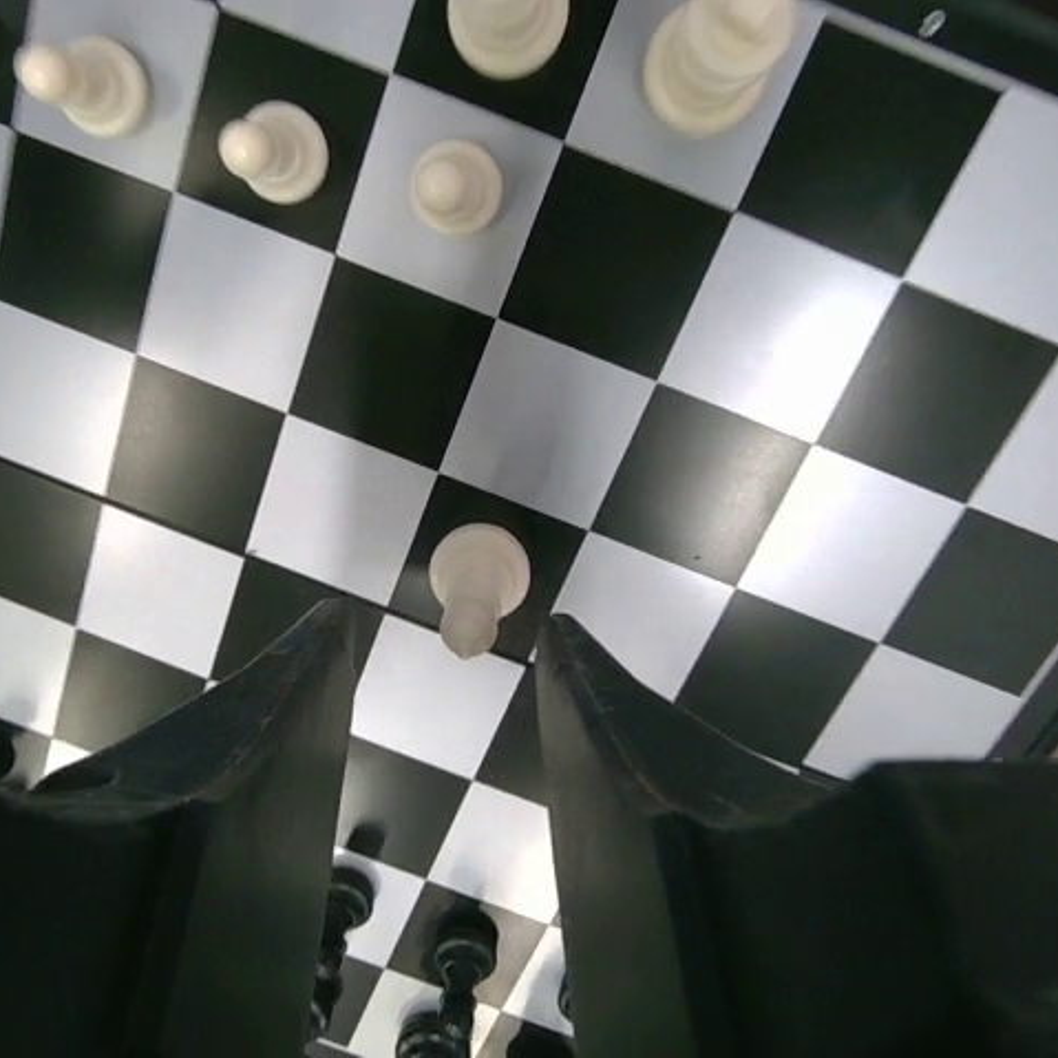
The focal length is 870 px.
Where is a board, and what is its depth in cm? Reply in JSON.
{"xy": [796, 385], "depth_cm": 15.6}
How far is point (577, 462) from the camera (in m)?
0.165
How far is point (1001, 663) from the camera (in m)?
0.170
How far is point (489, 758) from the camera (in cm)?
19.1
